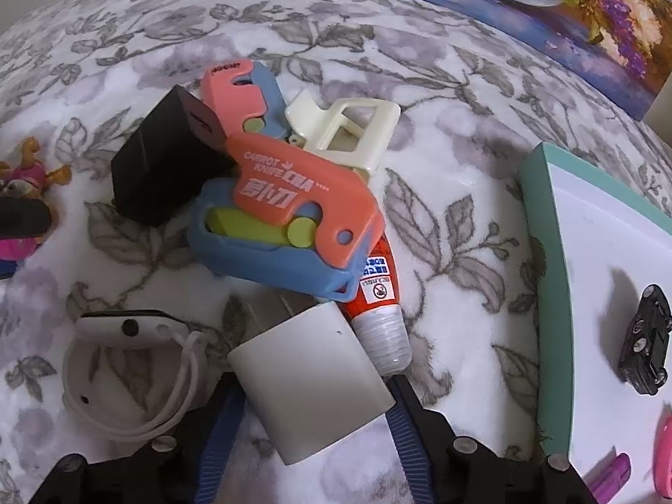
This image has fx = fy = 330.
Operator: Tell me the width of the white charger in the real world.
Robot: Approximately 4.0 centimetres
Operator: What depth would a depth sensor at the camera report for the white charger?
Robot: Approximately 9.9 centimetres
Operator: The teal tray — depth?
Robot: Approximately 12.4 centimetres
